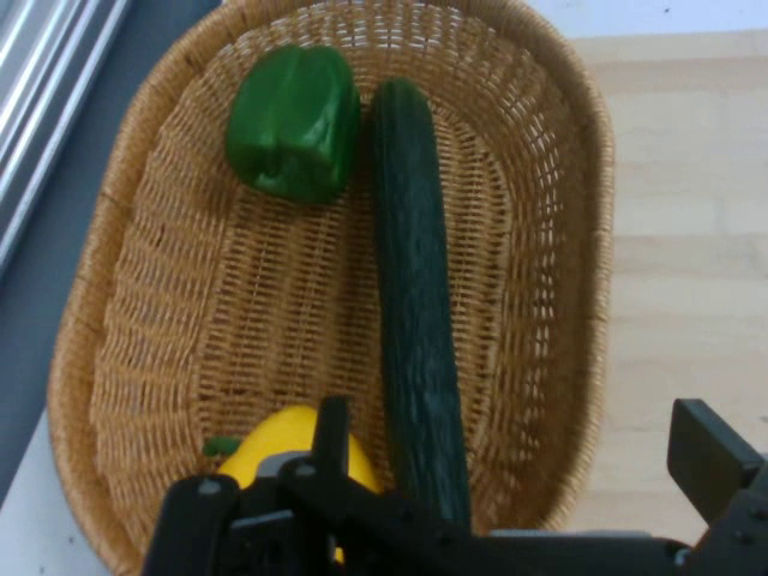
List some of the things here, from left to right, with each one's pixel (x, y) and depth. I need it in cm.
brown wicker basket: [202, 305]; 42.8 cm
yellow bell pepper: [292, 429]; 33.9 cm
green bell pepper: [294, 121]; 39.1 cm
dark green cucumber: [421, 395]; 32.9 cm
light wooden board: [690, 113]; 44.7 cm

